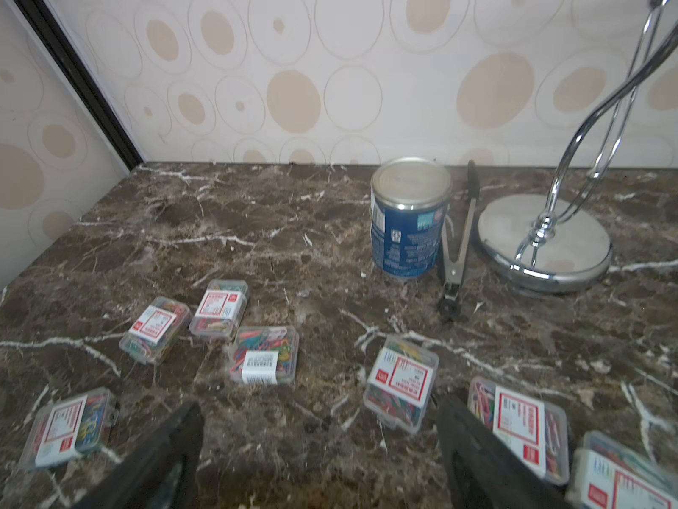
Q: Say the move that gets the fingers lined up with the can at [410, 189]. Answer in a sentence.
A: For the TCP to aim directly at the can at [410, 189], the required in-plane correction is 9.2 cm right and 1.0 cm up.
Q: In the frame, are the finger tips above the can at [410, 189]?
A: No.
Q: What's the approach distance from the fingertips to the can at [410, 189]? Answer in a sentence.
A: For the fingertips to be even with the can at [410, 189], the arm must advance 23.2 cm.
